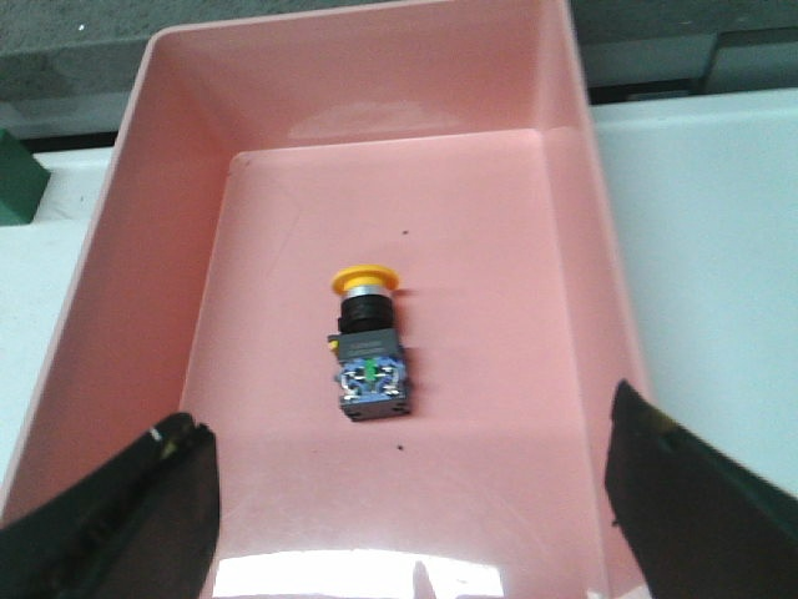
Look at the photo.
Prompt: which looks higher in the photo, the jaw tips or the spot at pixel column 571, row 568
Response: The jaw tips.

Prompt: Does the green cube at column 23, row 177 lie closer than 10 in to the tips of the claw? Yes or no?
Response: No.

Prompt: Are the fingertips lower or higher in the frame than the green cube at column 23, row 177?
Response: Lower.

